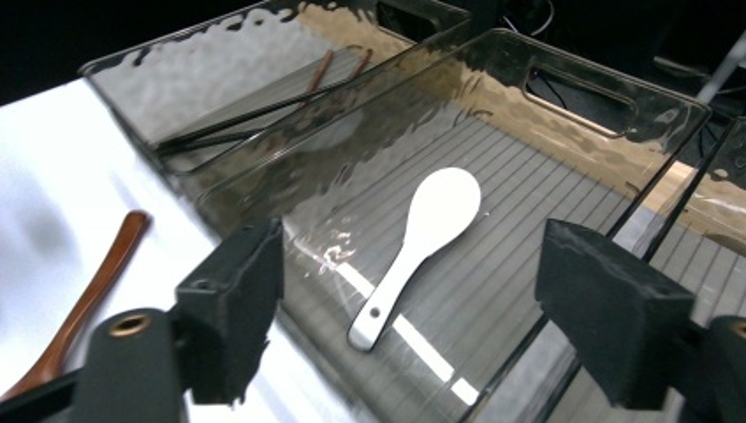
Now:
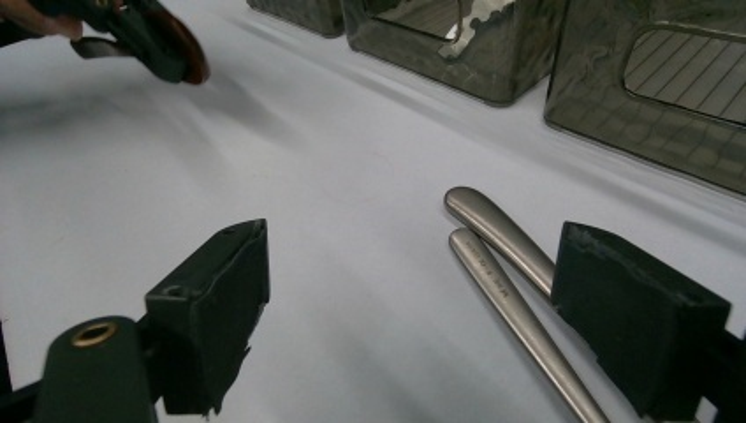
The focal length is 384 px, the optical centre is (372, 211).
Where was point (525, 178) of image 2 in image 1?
out of view
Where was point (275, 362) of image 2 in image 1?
out of view
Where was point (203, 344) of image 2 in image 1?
on the gripper
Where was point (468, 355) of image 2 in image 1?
out of view
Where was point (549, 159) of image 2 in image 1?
out of view
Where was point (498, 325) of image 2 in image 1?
out of view
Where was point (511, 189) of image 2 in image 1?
out of view
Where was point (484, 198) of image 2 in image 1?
out of view
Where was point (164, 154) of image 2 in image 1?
out of view
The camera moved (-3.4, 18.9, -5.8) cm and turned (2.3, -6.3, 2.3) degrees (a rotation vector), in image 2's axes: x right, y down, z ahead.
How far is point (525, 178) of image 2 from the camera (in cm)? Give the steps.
Same point in image 1: out of view, so can't triangulate
Estimated depth ≈ 18.4 cm
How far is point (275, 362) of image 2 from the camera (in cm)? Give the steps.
Same point in image 1: out of view, so can't triangulate
Estimated depth ≈ 14.2 cm
